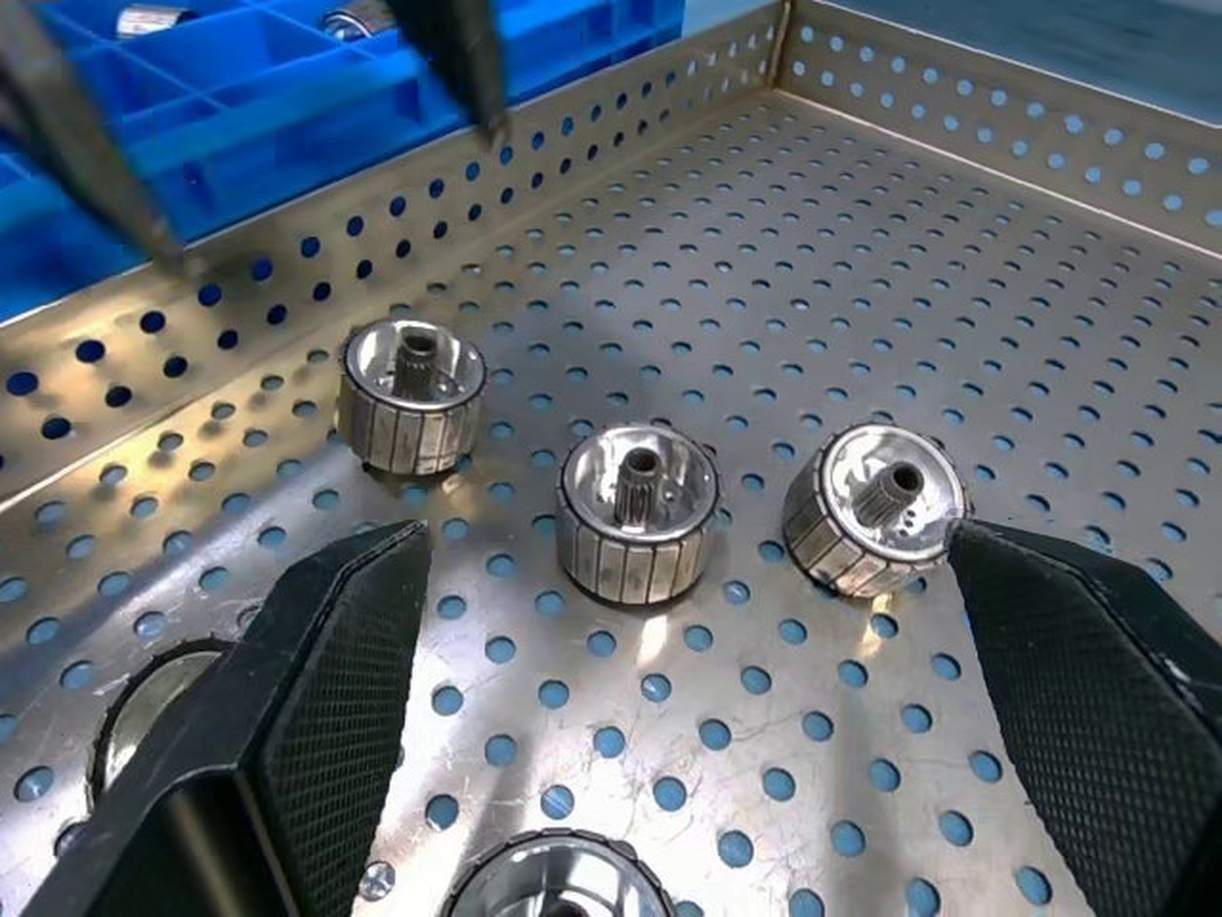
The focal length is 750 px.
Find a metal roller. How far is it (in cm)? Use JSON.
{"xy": [413, 377], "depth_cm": 17.9}
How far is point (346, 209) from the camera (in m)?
0.211
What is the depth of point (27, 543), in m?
0.173
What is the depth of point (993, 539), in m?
0.092
